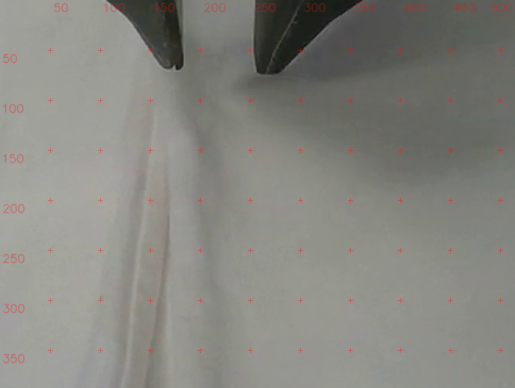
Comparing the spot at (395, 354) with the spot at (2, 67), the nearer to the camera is the spot at (395, 354).
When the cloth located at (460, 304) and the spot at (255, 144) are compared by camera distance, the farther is the spot at (255, 144).
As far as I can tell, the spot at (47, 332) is 7.1 inches from the camera.
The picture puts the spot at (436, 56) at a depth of 5.5 inches.
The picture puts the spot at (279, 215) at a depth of 5.9 inches.
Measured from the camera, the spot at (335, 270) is 5.5 inches away.
